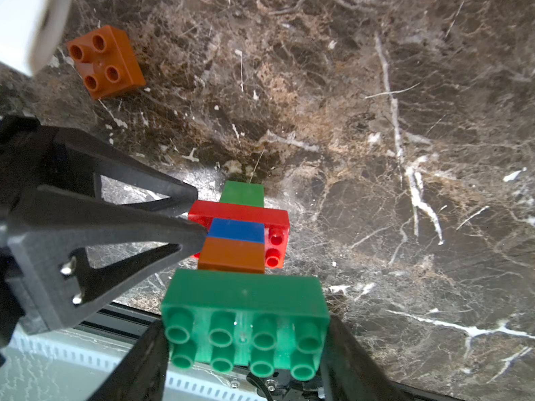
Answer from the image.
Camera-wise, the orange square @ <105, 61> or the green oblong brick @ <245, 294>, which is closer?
the green oblong brick
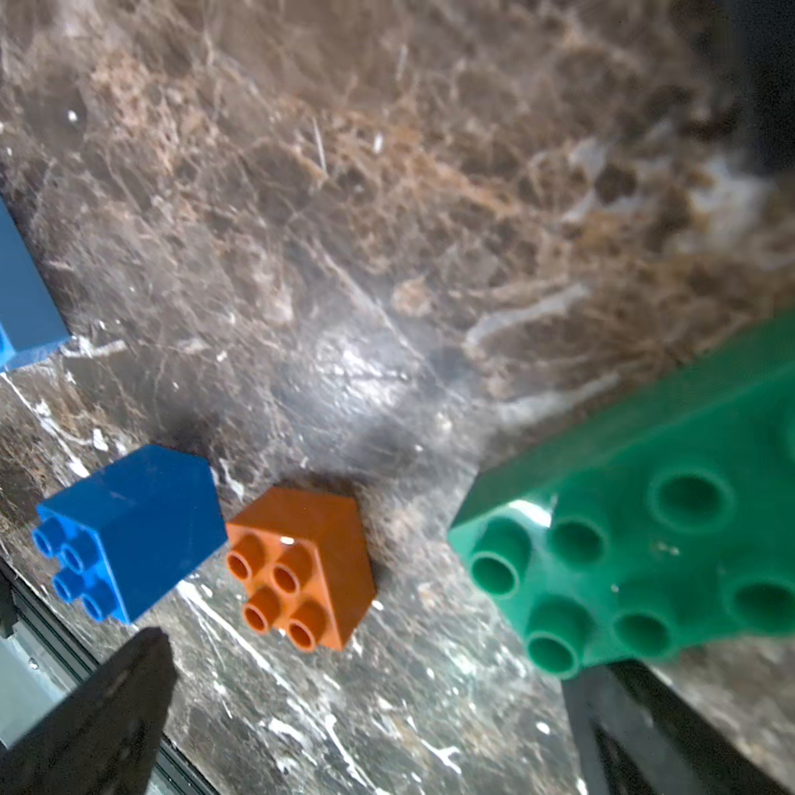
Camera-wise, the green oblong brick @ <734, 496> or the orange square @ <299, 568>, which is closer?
the green oblong brick
